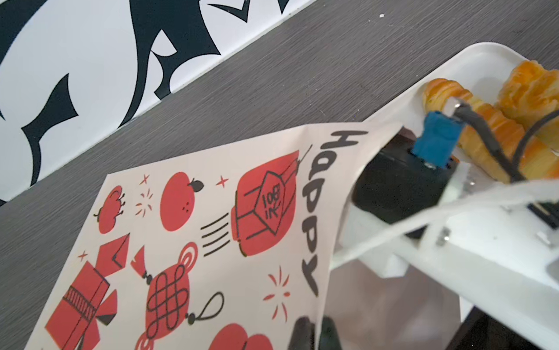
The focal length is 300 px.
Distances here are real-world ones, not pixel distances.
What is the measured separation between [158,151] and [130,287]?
25.1 cm

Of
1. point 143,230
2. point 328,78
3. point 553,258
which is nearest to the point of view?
point 553,258

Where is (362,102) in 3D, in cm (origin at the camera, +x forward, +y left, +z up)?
(36.1, -10.6, 8.6)

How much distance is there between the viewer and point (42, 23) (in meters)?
0.37

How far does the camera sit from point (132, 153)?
1.420 feet

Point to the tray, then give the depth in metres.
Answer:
(487,53), 0.336 metres

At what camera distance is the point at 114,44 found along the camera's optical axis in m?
0.42

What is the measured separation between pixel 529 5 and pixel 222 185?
461 mm

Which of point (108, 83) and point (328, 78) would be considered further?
point (108, 83)

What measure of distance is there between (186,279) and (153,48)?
0.38 m

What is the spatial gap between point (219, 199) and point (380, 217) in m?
0.10

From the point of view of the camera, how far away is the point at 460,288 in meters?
0.09

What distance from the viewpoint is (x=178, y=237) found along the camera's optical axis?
0.623 feet

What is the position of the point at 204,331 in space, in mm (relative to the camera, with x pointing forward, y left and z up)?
(138, 33, -65)

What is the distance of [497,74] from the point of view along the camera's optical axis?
0.32m

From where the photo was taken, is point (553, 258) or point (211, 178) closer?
point (553, 258)

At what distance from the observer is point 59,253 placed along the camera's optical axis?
1.282ft

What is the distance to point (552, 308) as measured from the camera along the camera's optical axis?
0.09m
